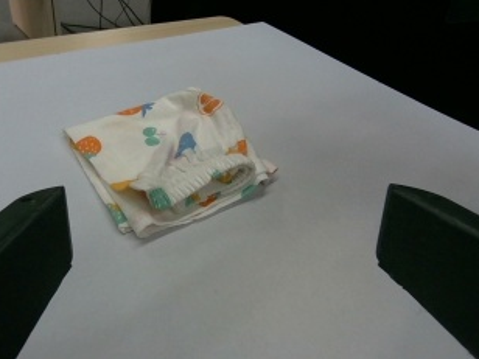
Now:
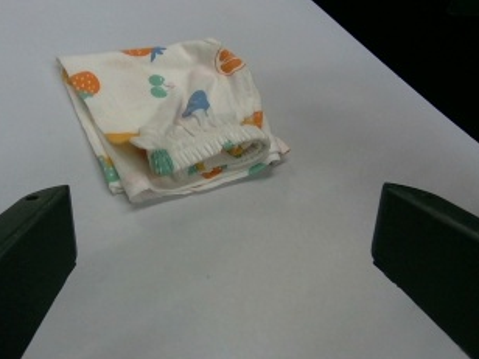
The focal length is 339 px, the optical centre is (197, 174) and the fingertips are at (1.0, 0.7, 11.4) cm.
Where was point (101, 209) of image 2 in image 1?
[114, 247]
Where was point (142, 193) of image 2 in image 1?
[147, 228]
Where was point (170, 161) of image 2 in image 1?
[166, 197]
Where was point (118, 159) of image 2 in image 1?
[124, 203]
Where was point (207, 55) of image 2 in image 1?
[190, 101]
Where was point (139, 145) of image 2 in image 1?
[137, 188]
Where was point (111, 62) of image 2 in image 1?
[109, 124]
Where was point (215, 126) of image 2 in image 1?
[203, 160]
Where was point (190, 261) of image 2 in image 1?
[198, 281]
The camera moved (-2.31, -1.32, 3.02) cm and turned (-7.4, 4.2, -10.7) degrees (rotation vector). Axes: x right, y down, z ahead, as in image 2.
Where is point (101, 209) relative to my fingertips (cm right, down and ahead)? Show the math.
Match in image 1: (114, 247)
Lens distortion: small
Without the rotation = (114, 247) rotated by (7.4, -4.2, 10.7) degrees = (81, 185)
Parallax in y = 185 - 209 = -24 px
Pixels from centre = 185 - 174 = 11 px
Depth = (focal length * move down - pixels from centre * move ahead) / parallax = (339 * (-1.32) - 11 * 3.02) / (-24) = (-447.48 - 33.22) / (-24) = -480.7 / (-24) = 20.0 cm
Right of the camera = (x - centre x) * depth / focal length = (101 - 197) * 20.0 / 339 = -5.7 cm
Down from the camera = (y - centre y) * depth / focal length = (209 - 174) * 20.0 / 339 = 2.1 cm
From the fingertips = (right, down, depth) - fingertips = (-5.7, 2.1, 20.0) - (1.0, 0.7, 11.4) = (-6.7, 1.4, 8.6) cm
Is that point where the fingertips would close? no
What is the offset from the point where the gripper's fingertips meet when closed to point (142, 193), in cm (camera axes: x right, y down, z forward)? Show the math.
Match in image 1: (147, 228)
Lens distortion: small
Without the rotation = (147, 228) rotated by (7.4, -4.2, 10.7) degrees = (117, 172)
Parallax in x = 117 - 142 = -25 px
Pixels from centre = 117 - 197 = -80 px
Depth = (focal length * move right - pixels from centre * move ahead) / parallax = (339 * (-2.31) - (-80) * 3.02) / (-25) = (-783.09 - (-241.6)) / (-25) = -541.49 / (-25) = 21.7 cm
Right of the camera = (x - centre x) * depth / focal length = (142 - 197) * 21.7 / 339 = -3.5 cm
Down from the camera = (y - centre y) * depth / focal length = (193 - 174) * 21.7 / 339 = 1.2 cm
From the fingertips = (right, down, depth) - fingertips = (-3.5, 1.2, 21.7) - (1.0, 0.7, 11.4) = (-4.5, 0.5, 10.3) cm
Is that point where the fingertips would close? no
